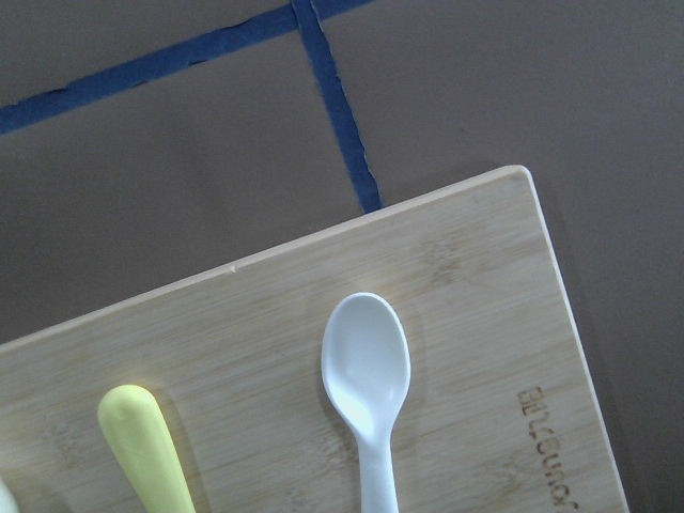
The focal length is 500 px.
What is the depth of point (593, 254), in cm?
20.9
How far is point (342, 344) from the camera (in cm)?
19.1
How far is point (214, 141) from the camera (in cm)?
19.9
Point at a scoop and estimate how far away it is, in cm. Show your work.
Location: (364, 358)
Edges: (331, 402), (403, 402)
Size in pixels = 403 − 331 = 72 px
Real size ≈ 2.8 cm
Distance = focal length × real size / size in pixels = 500 × 2.8 / 72 = 19.4 cm
